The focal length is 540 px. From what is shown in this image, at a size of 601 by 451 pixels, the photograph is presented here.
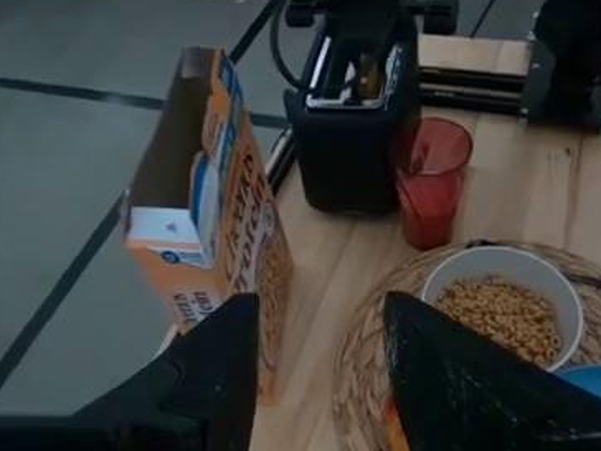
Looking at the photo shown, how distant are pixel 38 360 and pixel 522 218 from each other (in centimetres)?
158.4

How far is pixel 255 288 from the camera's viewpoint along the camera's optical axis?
0.520 m

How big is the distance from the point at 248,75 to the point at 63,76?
1.056 meters

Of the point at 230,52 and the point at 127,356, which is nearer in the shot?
the point at 127,356

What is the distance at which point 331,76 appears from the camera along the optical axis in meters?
0.658

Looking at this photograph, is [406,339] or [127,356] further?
[127,356]

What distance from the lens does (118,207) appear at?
6.882ft

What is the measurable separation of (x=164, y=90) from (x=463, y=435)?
2.655 m

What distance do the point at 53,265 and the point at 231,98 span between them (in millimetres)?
1749

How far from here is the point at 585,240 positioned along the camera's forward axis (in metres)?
0.662

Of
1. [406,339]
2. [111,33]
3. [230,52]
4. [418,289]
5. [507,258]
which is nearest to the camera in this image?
[406,339]

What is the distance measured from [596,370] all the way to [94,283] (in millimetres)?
1691

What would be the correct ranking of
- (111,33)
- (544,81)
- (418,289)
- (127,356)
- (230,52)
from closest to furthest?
(418,289), (544,81), (127,356), (230,52), (111,33)

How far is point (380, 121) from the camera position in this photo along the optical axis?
1.993ft

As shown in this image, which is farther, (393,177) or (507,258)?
(393,177)

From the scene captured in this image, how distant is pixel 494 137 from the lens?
796 millimetres

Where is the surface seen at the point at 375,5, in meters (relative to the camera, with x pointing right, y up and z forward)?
(0.074, 0.218, 0.532)

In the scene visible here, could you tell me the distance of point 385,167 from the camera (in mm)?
658

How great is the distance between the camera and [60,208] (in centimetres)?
214.4

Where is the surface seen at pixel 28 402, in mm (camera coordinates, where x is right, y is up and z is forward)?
(-840, -546, 1613)

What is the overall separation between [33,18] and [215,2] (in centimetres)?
121.3

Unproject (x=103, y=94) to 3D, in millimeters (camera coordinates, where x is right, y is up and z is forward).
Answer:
(-979, 647, 2614)

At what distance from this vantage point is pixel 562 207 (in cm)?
69.7
